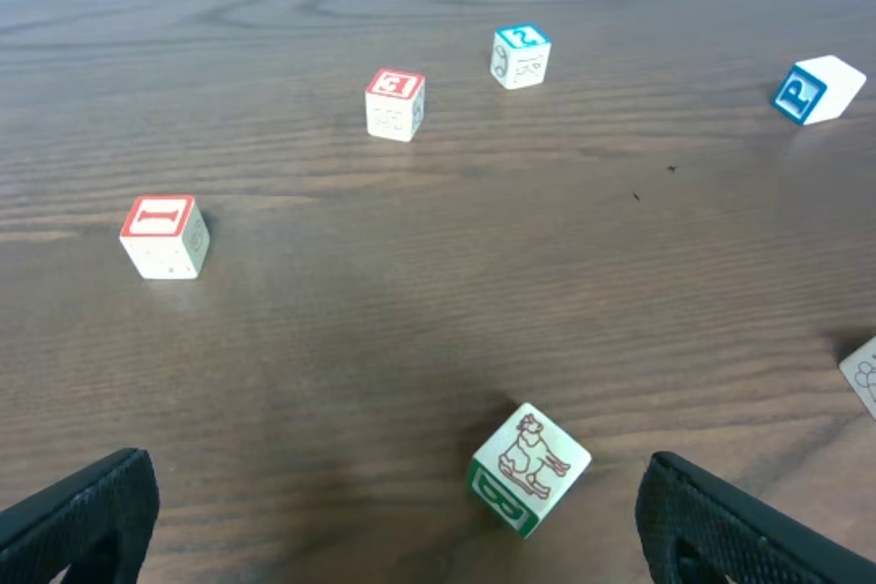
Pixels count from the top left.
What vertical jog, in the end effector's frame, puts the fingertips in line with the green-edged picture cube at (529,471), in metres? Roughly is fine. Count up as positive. -0.06
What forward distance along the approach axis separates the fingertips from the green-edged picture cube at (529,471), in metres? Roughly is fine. 0.06
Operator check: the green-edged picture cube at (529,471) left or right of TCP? right
